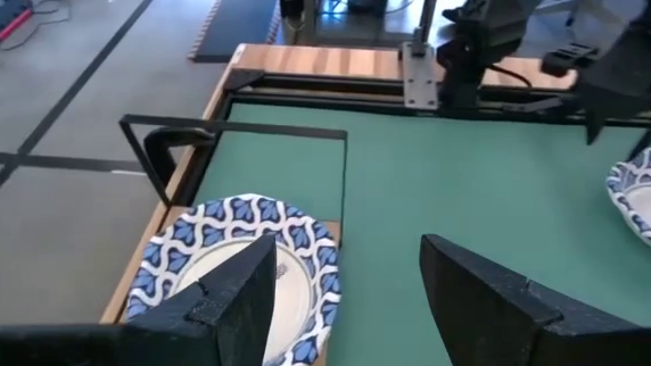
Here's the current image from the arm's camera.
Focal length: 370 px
Input: Would you say the surface at x=489, y=216 sits under 1100 millimetres away from the camera? Answer yes or no.
Output: yes
Input: Would you say the surface at x=343, y=202 sits under 1100 millimetres away from the camera? Answer yes or no.
Output: yes
Input: Would you say the surface at x=481, y=325 sits under 120 millimetres away from the camera? Answer yes or no.
Output: yes
Input: Would you say the surface at x=31, y=168 sits under 4100 millimetres away from the camera? Answer yes or no.
Output: yes
Input: Would you say the surface at x=87, y=1 sits under 7000 millimetres away from the camera? Answer yes or no.
Output: yes
